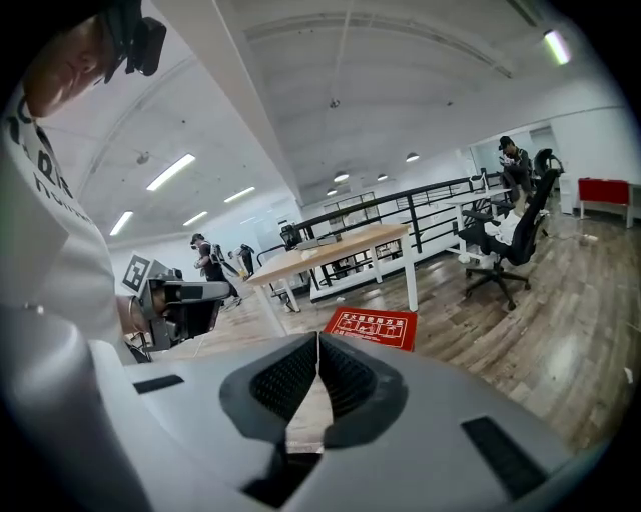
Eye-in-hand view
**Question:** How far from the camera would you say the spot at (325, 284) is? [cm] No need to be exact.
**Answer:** It's 209 centimeters away.

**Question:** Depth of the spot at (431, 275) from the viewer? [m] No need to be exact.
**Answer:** It's about 1.56 meters away.

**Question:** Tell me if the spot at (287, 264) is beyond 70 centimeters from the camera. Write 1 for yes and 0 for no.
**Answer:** 1

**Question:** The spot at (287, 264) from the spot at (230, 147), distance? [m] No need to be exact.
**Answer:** Around 4.12 meters.

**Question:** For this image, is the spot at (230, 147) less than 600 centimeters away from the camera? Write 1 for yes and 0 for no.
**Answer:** 1

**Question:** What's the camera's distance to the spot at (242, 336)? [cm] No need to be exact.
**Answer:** About 166 centimeters from the camera.

